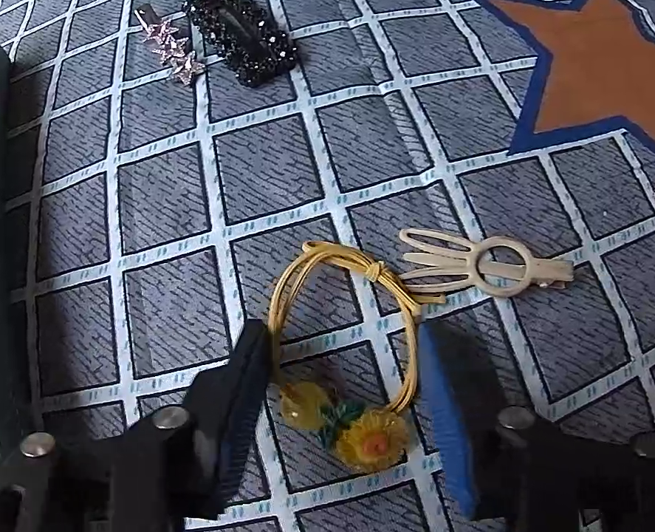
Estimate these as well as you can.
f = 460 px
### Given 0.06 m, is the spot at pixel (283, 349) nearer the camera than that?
no

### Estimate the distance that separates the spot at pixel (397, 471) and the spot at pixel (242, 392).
0.053 m

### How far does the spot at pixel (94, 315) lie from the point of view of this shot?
0.139 m

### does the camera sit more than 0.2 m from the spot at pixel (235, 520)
no

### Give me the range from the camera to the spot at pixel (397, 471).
0.116 m

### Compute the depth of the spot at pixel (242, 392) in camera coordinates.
0.093 m

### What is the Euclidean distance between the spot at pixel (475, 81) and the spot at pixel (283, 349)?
0.124 m

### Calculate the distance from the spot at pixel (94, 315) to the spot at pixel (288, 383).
0.070 m

